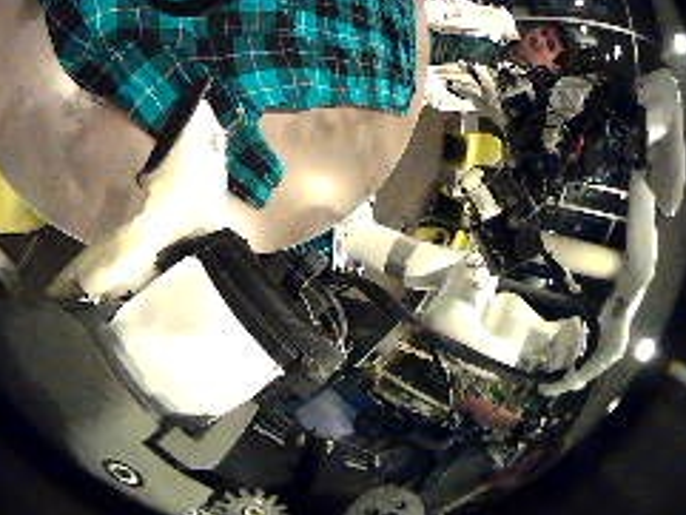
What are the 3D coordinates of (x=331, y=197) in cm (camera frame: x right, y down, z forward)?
(-1.7, -9.1, 33.1)

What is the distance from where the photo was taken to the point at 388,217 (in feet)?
7.061

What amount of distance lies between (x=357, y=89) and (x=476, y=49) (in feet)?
2.636

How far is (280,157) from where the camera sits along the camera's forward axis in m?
0.230

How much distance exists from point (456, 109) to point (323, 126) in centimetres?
80.6

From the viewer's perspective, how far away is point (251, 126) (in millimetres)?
162

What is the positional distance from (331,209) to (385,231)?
168 millimetres

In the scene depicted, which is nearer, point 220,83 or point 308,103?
point 220,83

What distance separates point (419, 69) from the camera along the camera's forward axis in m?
0.370

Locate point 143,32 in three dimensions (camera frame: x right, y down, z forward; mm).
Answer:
(-156, -148, 54)

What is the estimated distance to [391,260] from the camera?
43.7 cm

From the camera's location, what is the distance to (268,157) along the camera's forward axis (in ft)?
0.665

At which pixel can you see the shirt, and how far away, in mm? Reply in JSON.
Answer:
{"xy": [229, 12], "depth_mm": 89}

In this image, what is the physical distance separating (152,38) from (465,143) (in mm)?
3155

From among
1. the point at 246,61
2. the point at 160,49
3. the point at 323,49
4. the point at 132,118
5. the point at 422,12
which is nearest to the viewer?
the point at 160,49

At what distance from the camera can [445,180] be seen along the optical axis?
318.6 centimetres

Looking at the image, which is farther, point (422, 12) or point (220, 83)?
point (422, 12)

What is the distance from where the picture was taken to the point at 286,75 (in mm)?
163
